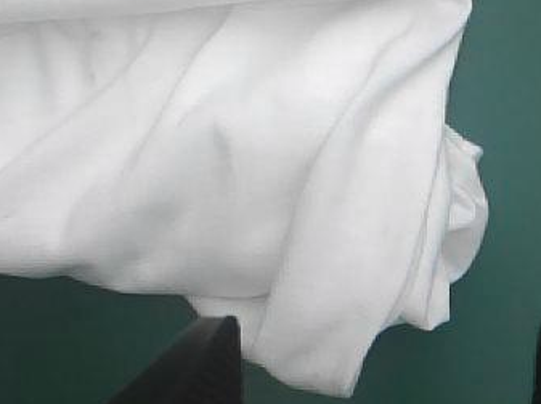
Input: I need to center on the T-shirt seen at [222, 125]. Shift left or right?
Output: Pretty sure it's left.
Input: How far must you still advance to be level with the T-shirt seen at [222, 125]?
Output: Around 13.4 centimetres to go.
